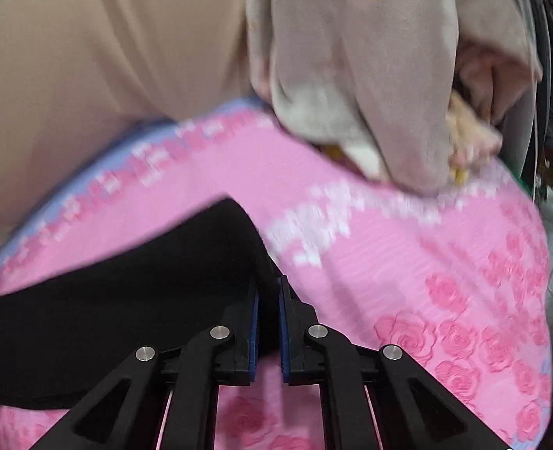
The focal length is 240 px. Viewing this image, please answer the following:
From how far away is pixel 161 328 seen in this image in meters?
0.160

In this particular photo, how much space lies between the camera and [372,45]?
182 mm

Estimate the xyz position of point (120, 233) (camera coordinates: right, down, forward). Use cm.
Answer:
(-18.7, 1.0, 24.6)

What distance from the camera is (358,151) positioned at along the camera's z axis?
0.271 meters

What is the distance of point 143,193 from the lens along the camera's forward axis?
0.953ft

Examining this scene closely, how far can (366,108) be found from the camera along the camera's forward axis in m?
0.246

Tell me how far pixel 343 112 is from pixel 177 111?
0.296 metres

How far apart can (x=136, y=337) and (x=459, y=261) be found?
293 mm

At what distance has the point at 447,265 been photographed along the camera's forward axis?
15.3 centimetres

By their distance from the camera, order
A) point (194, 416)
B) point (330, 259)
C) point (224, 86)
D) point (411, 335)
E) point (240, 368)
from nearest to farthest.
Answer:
point (194, 416)
point (240, 368)
point (411, 335)
point (330, 259)
point (224, 86)

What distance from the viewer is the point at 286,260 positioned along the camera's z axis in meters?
0.183

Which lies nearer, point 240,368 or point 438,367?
point 240,368

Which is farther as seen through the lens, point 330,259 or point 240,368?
point 330,259

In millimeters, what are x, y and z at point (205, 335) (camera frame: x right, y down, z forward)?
(-25, 39, 77)

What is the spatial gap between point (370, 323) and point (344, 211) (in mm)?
102

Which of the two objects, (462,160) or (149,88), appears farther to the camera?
(149,88)

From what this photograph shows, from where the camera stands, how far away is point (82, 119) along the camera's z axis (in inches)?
11.58

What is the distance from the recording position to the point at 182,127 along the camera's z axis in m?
0.383

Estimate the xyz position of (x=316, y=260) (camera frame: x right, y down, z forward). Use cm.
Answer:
(3.0, 2.7, 17.8)

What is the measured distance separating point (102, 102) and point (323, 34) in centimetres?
37.1

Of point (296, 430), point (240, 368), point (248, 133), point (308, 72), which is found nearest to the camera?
point (240, 368)

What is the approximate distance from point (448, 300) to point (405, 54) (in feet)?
0.723

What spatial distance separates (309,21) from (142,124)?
37.9 cm
